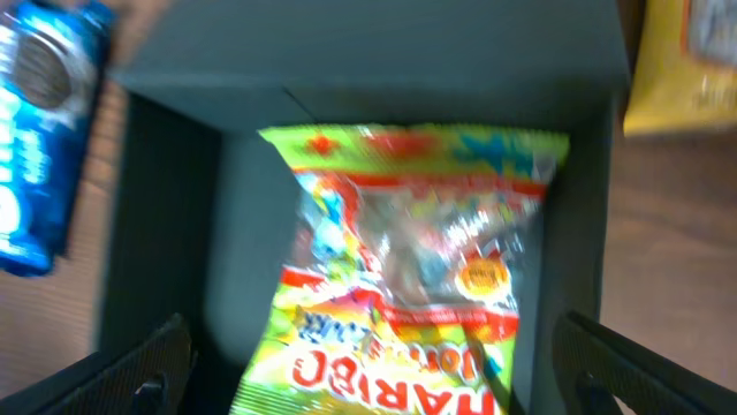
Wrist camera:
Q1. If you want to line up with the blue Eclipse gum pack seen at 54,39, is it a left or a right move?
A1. left

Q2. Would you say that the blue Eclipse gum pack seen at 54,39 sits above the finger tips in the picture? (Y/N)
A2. Y

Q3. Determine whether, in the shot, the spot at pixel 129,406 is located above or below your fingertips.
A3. below

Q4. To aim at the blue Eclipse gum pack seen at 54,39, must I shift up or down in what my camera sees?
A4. up

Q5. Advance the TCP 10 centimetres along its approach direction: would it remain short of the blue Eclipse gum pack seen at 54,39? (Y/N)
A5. Y

